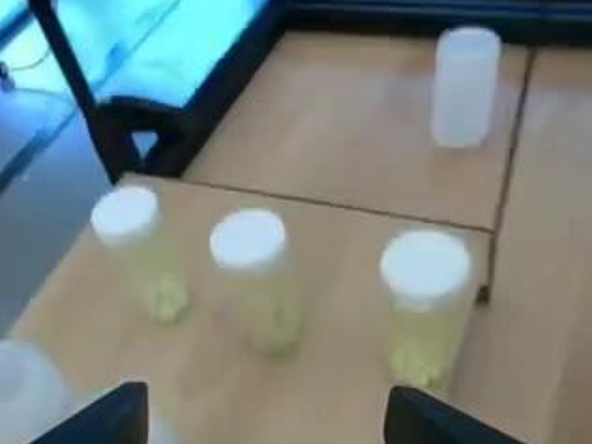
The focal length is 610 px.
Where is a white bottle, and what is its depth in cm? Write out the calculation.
Position in the image: (465, 53)
Endpoints: (460, 146), (470, 27)
Apparent size = sqrt((470 - 460)^2 + (146 - 27)^2) = 119 px
Physical size: about 6.5 cm
Distance = focal length * physical size / apparent size = 610 * 6.5 / 119 = 33.3 cm
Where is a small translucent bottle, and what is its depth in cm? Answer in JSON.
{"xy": [124, 220], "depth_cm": 22.9}
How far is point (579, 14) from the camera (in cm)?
39.1
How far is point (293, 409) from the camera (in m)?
0.235
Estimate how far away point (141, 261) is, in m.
0.243
